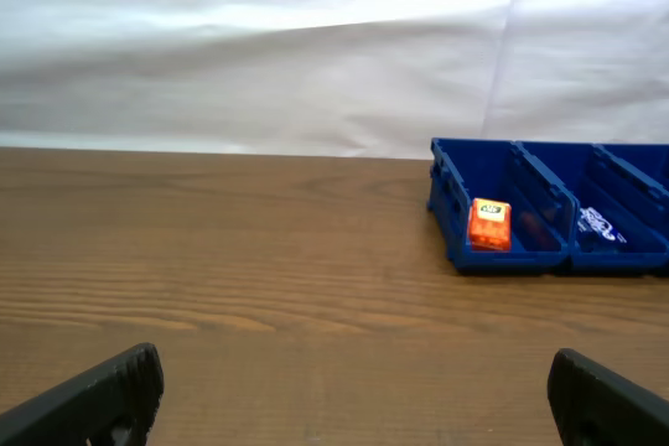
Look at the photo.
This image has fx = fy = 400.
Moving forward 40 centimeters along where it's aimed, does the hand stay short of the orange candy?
no

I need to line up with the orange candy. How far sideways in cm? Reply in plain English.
Just about 12.0 centimeters right.

